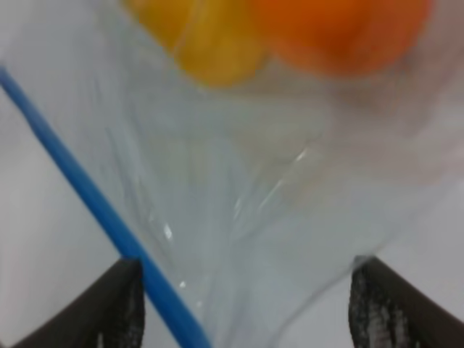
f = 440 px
With respect to the fingers, the blue zip strip is located on the left.
As shown by the wrist cam, the gripper reaches the blue zip strip in aim by moving down.
